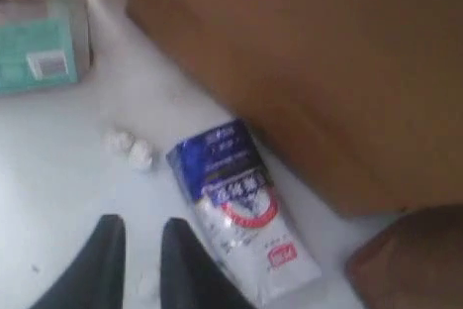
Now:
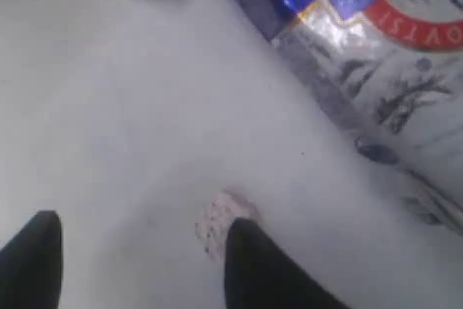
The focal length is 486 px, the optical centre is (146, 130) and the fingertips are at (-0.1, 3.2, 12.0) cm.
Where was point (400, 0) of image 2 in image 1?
[232, 206]
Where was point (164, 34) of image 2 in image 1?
[144, 189]
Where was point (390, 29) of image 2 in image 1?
[228, 215]
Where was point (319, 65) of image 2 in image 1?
[203, 221]
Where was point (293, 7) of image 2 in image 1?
[197, 197]
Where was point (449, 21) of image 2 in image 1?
[248, 218]
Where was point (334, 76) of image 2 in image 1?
[208, 227]
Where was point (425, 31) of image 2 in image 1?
[239, 219]
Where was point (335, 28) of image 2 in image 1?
[211, 209]
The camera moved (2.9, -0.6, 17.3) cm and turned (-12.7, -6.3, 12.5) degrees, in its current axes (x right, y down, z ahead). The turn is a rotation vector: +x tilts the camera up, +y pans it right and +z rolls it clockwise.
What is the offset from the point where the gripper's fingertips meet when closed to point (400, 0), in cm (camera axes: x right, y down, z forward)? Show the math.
Same point in image 1: (232, 206)
Lens distortion: small
Corrected for the turn = (232, 206) rotated by (12.7, 6.3, -12.5) degrees = (291, 72)
Parallax in x = 291 - 400 = -109 px
Pixels from centre = 291 - 146 = 145 px
Depth = (focal length * move right - pixels from centre * move ahead) / parallax = (486 * 2.9 - 145 * 17.3) / (-109) = (1409.4 - 2508.5) / (-109) = -1099.1 / (-109) = 10.1 cm
Right of the camera = (x - centre x) * depth / focal length = (400 - 146) * 10.1 / 486 = 5.3 cm
Down from the camera = (y - centre y) * depth / focal length = (0 - 130) * 10.1 / 486 = -2.7 cm
From the fingertips = (right, down, depth) - fingertips = (5.3, -2.7, 10.1) - (-0.1, 3.2, 12.0) = (5.4, -5.9, -1.9) cm
Between the fingers? no
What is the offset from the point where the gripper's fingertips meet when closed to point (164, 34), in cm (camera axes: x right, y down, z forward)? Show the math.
Same point in image 1: (144, 189)
Lens distortion: small
Corrected for the turn = (144, 189) rotated by (12.7, 6.3, -12.5) degrees = (198, 75)
Parallax in y = 75 - 34 = 41 px
Pixels from centre = 75 - 130 = -55 px
Depth = (focal length * move down - pixels from centre * move ahead) / parallax = (486 * (-0.6) - (-55) * 17.3) / 41 = (-291.6 - (-951.5)) / 41 = 659.9 / 41 = 16.1 cm
Right of the camera = (x - centre x) * depth / focal length = (164 - 146) * 16.1 / 486 = 0.6 cm
Down from the camera = (y - centre y) * depth / focal length = (34 - 130) * 16.1 / 486 = -3.2 cm
From the fingertips = (right, down, depth) - fingertips = (0.6, -3.2, 16.1) - (-0.1, 3.2, 12.0) = (0.7, -6.4, 4.1) cm
Between the fingers? no
